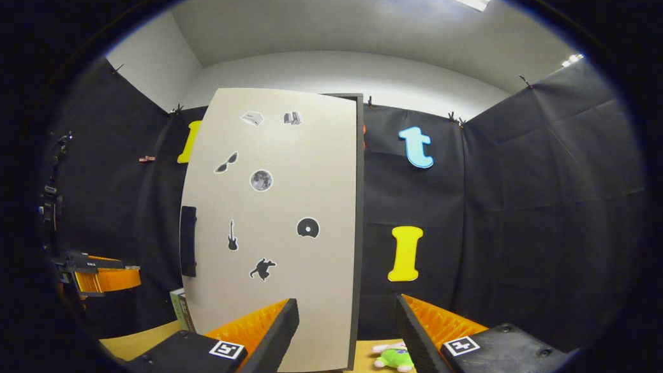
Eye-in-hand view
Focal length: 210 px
farthest of point <395, 196> and point <350, 79>	point <350, 79>
point <432, 292> camera range	0.857m
camera range to point <411, 201>	0.973m
viewer distance to point <407, 115>	1.116m
distance camera to point <383, 300>	0.846m
point <479, 217> z distance from camera	0.850m
